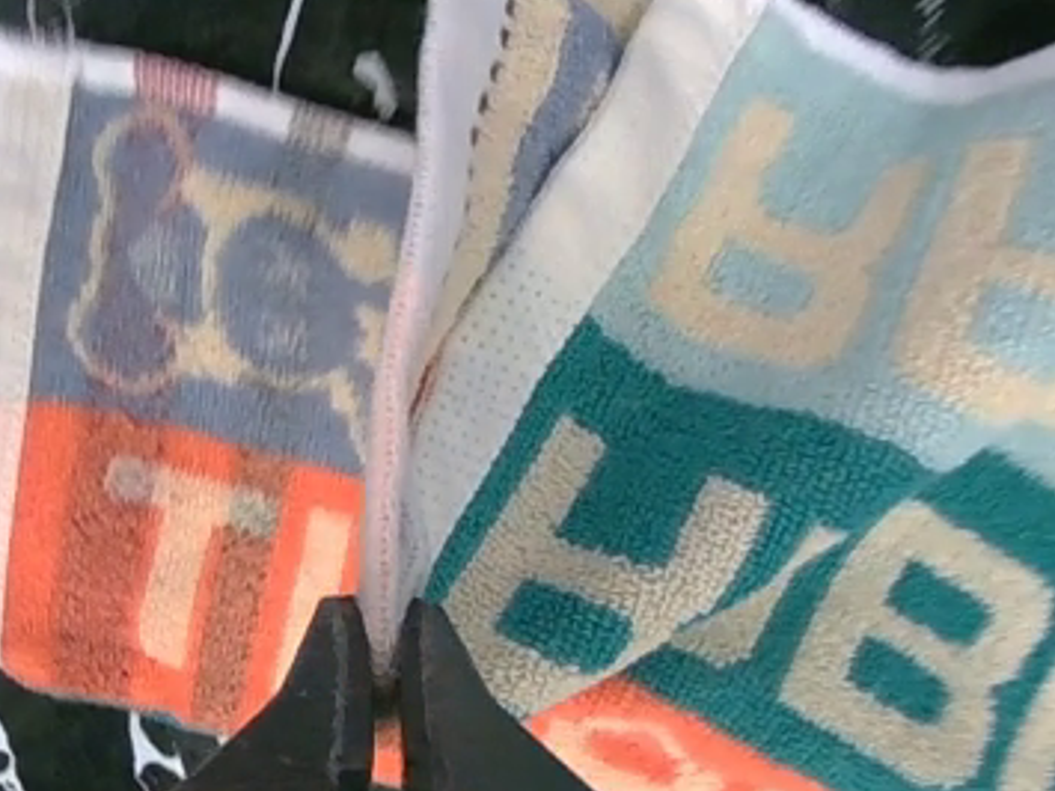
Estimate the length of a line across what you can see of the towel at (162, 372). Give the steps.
True size ~ 12.4 cm
Opposite edges: (118, 702), (203, 72)
Apparent size = sqrt((203 - 118)**2 + (702 - 72)**2) = 636 px
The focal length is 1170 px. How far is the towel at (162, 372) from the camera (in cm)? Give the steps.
Distance from the camera = focal length * true size / apparent size = 1170 * 12.4 / 636 = 22.8 cm
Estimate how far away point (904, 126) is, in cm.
19.1
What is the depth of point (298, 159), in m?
0.204
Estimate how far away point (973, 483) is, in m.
0.199
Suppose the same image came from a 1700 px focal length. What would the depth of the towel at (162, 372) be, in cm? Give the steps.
Distance from the camera = focal length * true size / apparent size = 1700 * 12.4 / 636 = 33.1 cm
